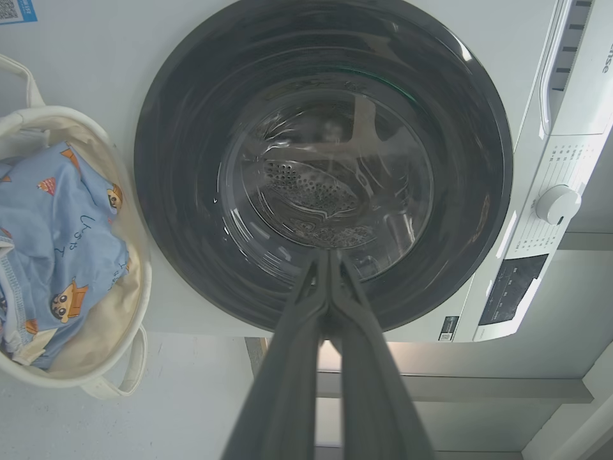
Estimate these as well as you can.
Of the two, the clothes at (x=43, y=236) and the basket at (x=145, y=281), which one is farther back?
the basket
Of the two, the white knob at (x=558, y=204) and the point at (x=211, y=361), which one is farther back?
the point at (x=211, y=361)
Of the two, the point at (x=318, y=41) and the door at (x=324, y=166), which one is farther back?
the door at (x=324, y=166)
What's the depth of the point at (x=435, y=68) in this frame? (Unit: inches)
13.2 inches
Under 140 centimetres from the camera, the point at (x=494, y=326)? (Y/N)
Y
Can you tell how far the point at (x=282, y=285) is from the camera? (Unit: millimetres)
530 millimetres
